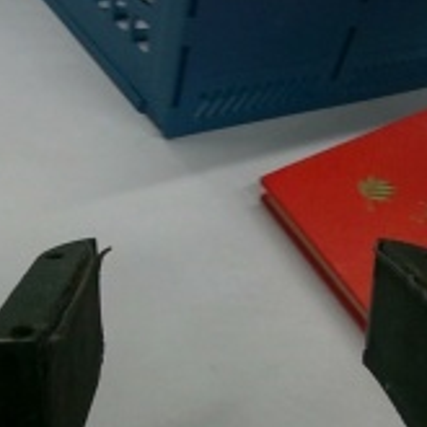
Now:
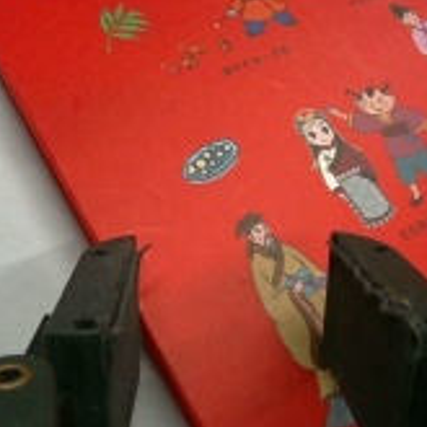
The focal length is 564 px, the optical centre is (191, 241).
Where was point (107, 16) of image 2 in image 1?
[363, 185]
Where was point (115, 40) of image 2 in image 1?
[373, 201]
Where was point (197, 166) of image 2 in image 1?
out of view
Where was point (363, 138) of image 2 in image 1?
out of view
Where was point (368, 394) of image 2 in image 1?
on the gripper
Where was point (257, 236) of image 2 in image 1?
out of view
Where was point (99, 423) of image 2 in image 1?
on the gripper
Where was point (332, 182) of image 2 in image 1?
out of view
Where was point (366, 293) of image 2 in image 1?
on the gripper
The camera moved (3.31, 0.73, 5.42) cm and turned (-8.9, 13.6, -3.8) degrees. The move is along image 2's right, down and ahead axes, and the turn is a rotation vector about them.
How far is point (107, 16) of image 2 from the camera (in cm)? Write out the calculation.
Match in image 1: (363, 185)
Lens distortion: small
With the camera's turn undone = (363, 185) rotated by (8.9, -13.6, 3.8) degrees = (233, 106)
Parallax in x = 233 - 107 = 126 px
Pixels from centre = 233 - 191 = 42 px
Depth = (focal length * move right - pixels from centre * move ahead) / parallax = (564 * 3.31 - 42 * 5.42) / 126 = (1866.84 - 227.64) / 126 = 1639.2 / 126 = 13.0 cm
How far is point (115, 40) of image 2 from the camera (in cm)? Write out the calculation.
Match in image 1: (373, 201)
Lens distortion: small
With the camera's turn undone = (373, 201) rotated by (8.9, -13.6, 3.8) degrees = (240, 123)
Parallax in x = 240 - 115 = 125 px
Pixels from centre = 240 - 191 = 49 px
Depth = (focal length * move right - pixels from centre * move ahead) / parallax = (564 * 3.31 - 49 * 5.42) / 125 = (1866.84 - 265.58) / 125 = 1601.26 / 125 = 12.8 cm
